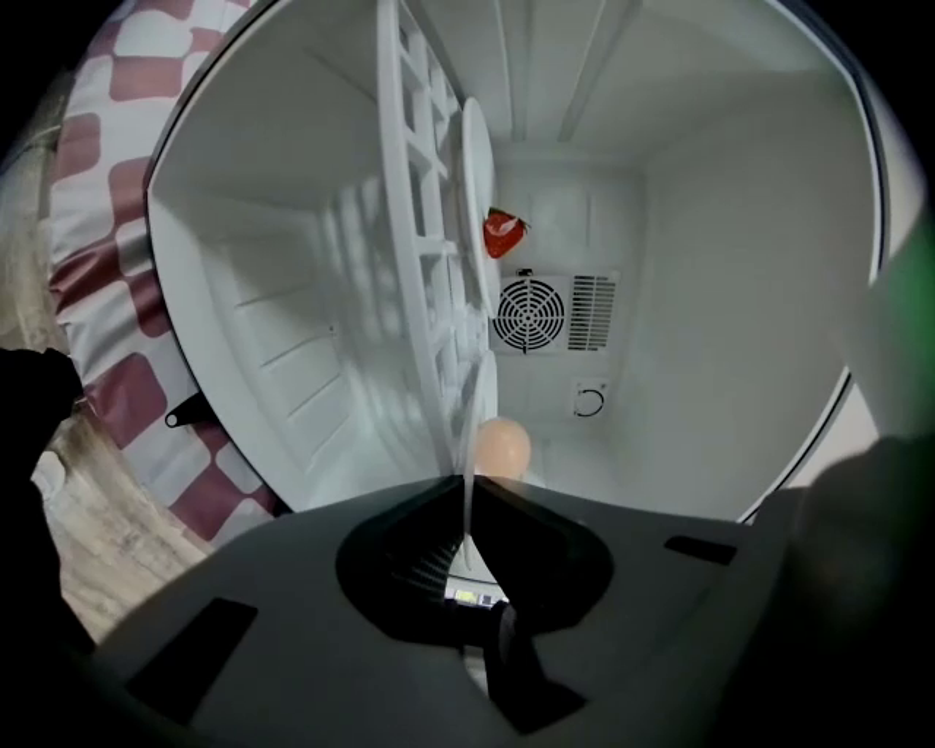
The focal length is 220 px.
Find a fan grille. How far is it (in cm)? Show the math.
Pixel: (531, 316)
Endpoints: (522, 349), (540, 281)
Span in pixels = √((540 − 522)² + (349 − 281)²) = 70 px
Real span ≈ 7.8 cm
Depth = focal length × real span ÷ span in pixels = 220 × 7.8 ÷ 70 = 24.5 cm
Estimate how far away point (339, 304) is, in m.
0.264
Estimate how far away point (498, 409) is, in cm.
30.6
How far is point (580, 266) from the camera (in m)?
0.204
